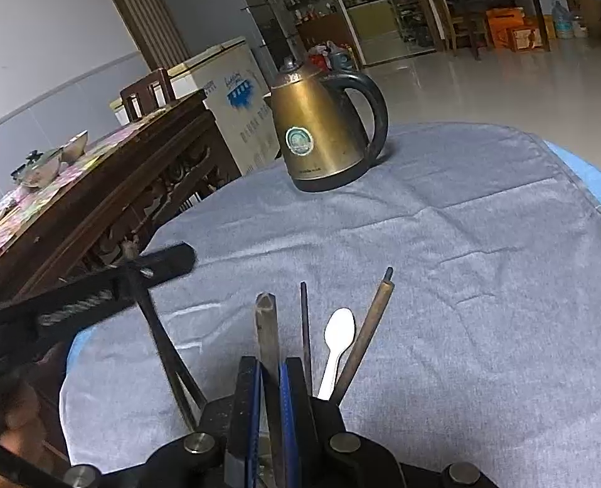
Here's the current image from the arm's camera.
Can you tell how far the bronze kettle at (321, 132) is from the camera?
About 63.2cm
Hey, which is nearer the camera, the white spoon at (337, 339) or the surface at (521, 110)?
The white spoon at (337, 339)
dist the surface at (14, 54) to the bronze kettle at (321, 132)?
About 184.3cm
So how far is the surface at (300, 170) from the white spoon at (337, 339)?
About 37.6cm
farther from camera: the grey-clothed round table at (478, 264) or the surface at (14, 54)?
The surface at (14, 54)
